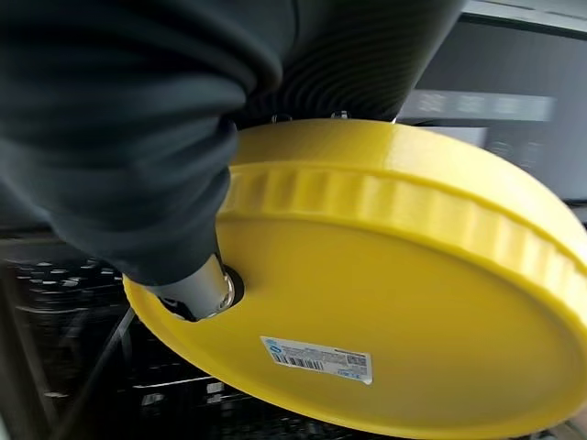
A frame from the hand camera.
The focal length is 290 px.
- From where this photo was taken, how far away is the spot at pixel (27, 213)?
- 5.9 inches.
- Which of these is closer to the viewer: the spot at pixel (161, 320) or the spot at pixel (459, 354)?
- The spot at pixel (459, 354).
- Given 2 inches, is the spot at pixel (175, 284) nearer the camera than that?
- No.
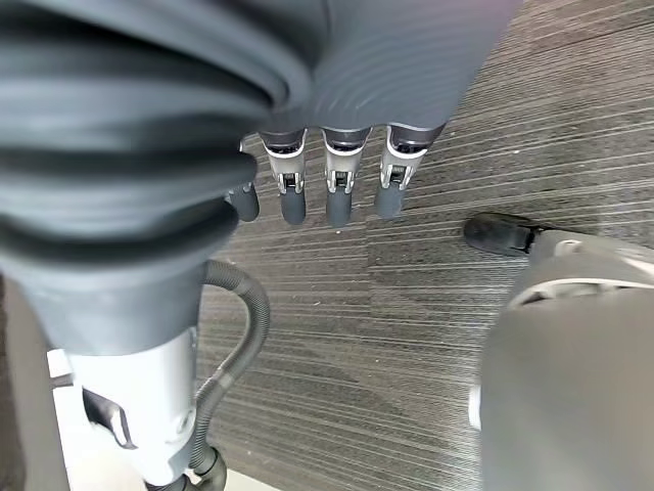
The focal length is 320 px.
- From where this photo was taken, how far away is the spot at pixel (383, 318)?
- 28.3 inches.
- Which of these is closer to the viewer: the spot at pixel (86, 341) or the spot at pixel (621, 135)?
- The spot at pixel (86, 341).
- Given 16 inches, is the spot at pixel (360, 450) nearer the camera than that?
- No.
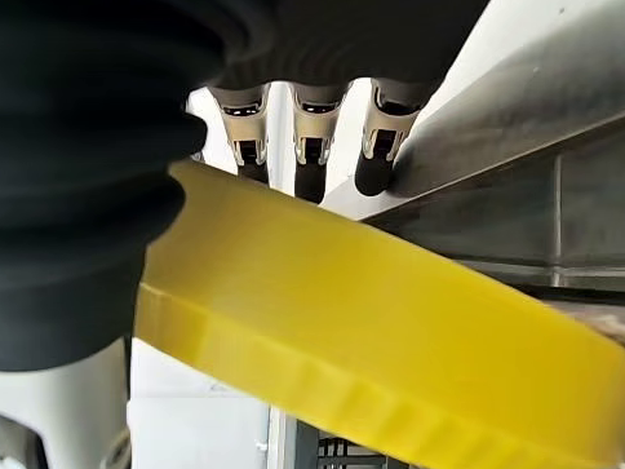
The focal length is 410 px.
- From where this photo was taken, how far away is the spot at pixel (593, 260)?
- 4.5 inches.
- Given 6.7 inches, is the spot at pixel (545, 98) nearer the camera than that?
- Yes.
